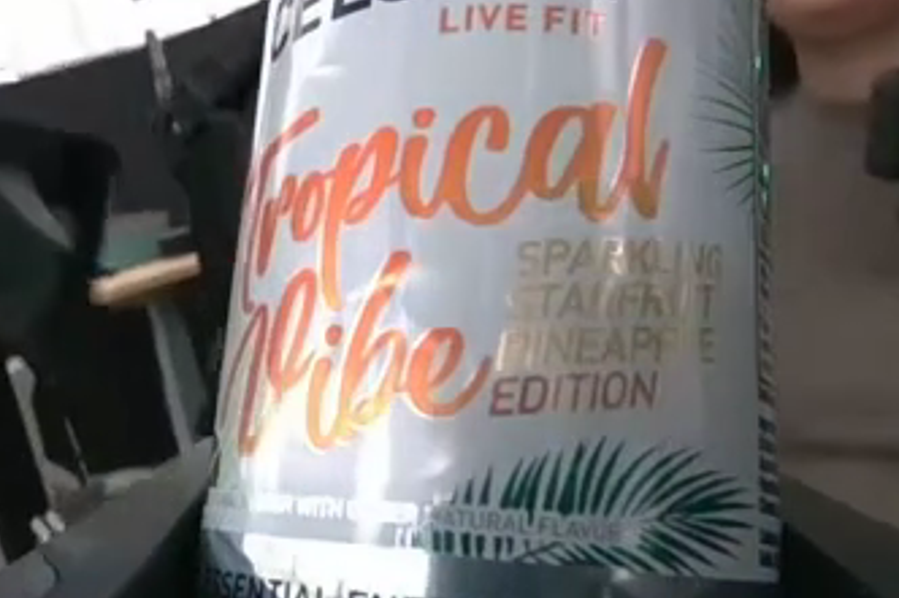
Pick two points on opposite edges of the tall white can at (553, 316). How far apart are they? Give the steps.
Actual span ≈ 4.7 cm
Edge pixels: (234, 316), (762, 316)
Apparent span = 762 − 234 = 528 px
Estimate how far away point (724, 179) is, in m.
0.074
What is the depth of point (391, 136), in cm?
7.5
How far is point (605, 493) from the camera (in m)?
0.066
